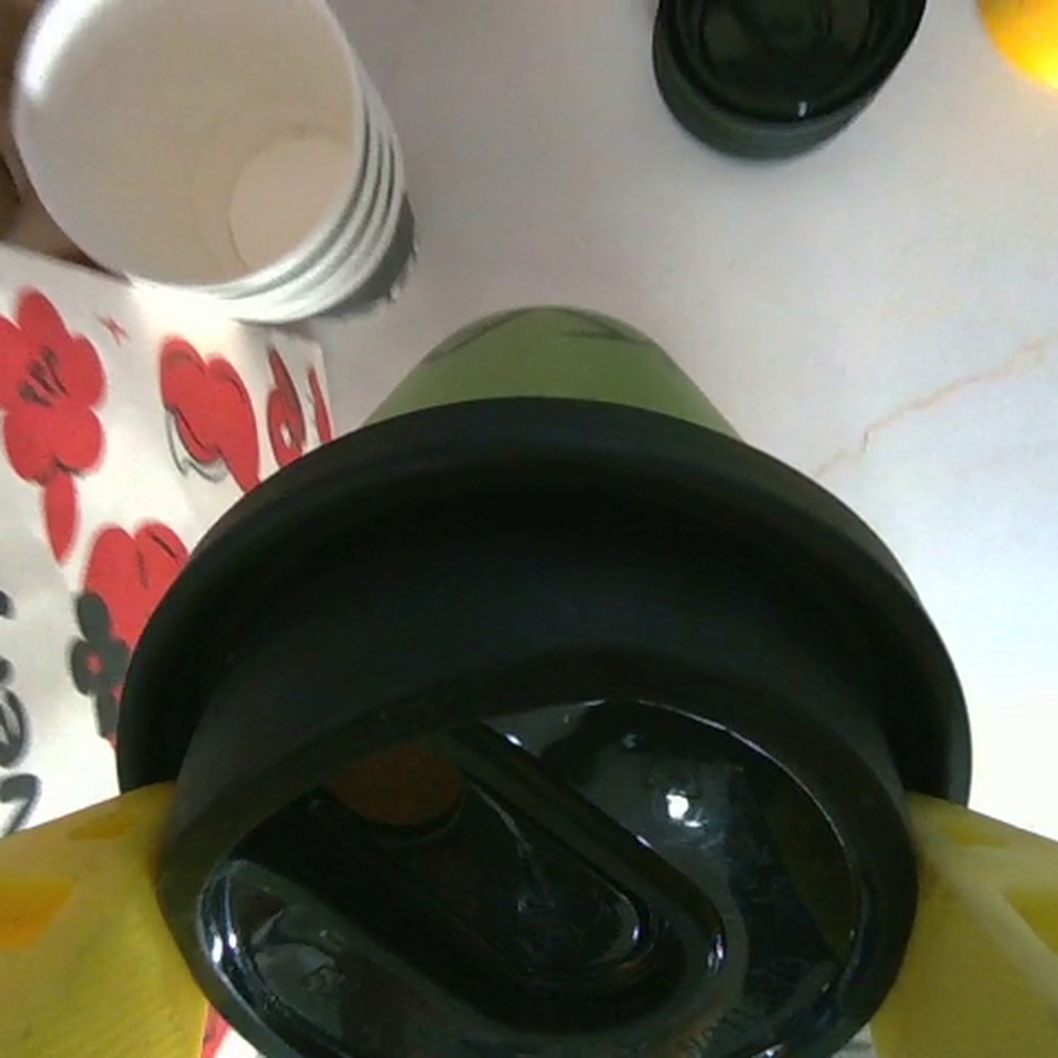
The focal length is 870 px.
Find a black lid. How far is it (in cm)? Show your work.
Position in the image: (763, 78)
Opposite edges: (657, 79), (884, 79)
Size in the image = 884 − 657 = 227 px
Actual size ≈ 8.2 cm
Distance = focal length × actual size ÷ size in the image = 870 × 8.2 ÷ 227 = 31.4 cm
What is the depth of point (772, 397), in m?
0.373
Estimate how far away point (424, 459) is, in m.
0.073
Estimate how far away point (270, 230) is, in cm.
31.9
